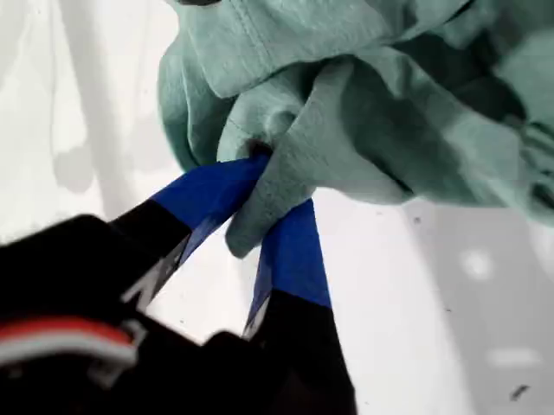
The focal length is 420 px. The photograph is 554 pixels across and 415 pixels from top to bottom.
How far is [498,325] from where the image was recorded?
0.236 metres

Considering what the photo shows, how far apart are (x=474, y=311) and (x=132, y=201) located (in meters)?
0.310

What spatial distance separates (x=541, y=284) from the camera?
0.219 metres

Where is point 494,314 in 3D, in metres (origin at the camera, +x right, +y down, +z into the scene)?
(0.121, 0.059, 0.236)

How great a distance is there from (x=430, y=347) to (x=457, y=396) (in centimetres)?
3.2

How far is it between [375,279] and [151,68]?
246 mm

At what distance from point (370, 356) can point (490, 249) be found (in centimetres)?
10.9

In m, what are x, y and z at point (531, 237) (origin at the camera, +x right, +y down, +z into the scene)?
(0.130, 0.015, 0.217)

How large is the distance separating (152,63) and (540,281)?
12.32 inches

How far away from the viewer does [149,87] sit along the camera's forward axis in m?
0.362

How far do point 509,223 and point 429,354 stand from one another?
96 millimetres

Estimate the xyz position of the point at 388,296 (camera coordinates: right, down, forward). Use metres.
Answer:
(0.073, 0.057, 0.273)

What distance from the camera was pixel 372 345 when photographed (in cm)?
28.4

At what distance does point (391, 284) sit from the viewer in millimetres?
270

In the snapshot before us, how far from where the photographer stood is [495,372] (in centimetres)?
24.2

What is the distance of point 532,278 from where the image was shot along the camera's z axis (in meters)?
0.221

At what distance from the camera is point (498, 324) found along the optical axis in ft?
0.775

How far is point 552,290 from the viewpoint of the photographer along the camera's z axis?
216 millimetres
